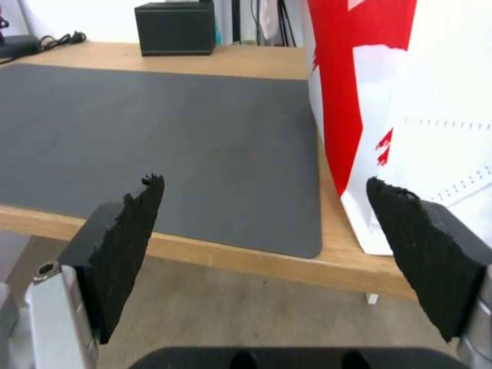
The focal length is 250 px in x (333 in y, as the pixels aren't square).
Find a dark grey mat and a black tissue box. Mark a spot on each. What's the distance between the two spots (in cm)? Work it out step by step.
Dark grey mat: pixel (154, 128), depth ≈ 41.4 cm
Black tissue box: pixel (175, 28), depth ≈ 68.6 cm
Gap across the image ≈ 26.3 cm
Depth gap = 68.6 - 41.4 = 27.2 cm
Distance = √(gap across the image² + depth gap²) = √(26.3² + 27.2²) = 37.8 cm
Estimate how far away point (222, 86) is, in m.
0.54
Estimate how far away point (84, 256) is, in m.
0.08
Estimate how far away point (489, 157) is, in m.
0.19
